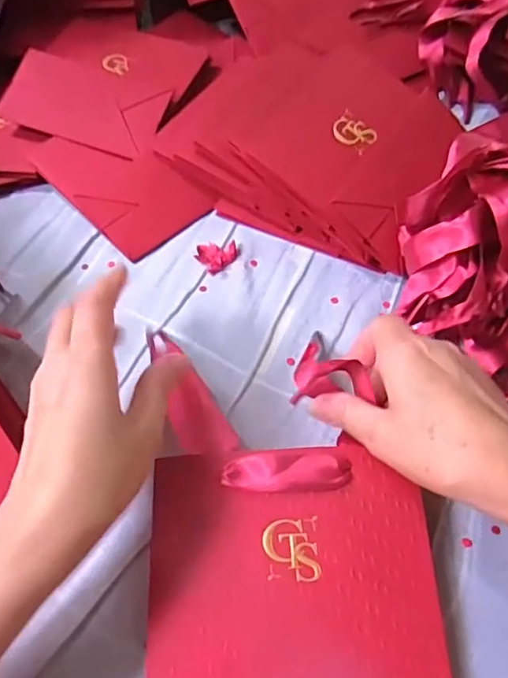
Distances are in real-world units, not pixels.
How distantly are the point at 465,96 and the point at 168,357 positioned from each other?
38.2 cm

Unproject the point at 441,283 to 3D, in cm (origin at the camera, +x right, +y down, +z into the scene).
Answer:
(11.6, -3.3, 34.1)

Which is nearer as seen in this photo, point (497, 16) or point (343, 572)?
point (343, 572)

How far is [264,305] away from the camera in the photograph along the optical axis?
37.8cm

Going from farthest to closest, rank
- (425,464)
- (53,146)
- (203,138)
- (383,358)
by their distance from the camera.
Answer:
(53,146) → (203,138) → (383,358) → (425,464)

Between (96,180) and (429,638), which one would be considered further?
(96,180)

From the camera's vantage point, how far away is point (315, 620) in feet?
0.788

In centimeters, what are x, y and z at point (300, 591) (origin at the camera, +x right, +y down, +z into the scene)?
(2.2, 12.1, 24.6)

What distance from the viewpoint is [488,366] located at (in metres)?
0.325

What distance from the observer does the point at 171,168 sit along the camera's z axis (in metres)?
0.435

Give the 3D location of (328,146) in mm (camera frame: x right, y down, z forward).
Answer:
(52, -133, 397)

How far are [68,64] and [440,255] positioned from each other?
368mm

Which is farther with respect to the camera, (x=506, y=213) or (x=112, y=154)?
(x=112, y=154)

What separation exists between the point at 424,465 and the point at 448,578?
3.18 inches

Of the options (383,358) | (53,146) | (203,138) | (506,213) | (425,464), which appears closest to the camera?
(425,464)

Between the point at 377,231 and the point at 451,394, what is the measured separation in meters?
0.170

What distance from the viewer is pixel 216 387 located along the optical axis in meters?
0.340

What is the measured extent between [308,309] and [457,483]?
179mm

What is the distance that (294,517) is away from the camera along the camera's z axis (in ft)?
0.859

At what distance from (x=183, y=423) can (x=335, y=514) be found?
9.8 centimetres

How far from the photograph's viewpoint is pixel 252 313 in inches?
14.78

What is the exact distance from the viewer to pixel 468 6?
1.589 feet

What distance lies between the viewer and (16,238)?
43.3 centimetres
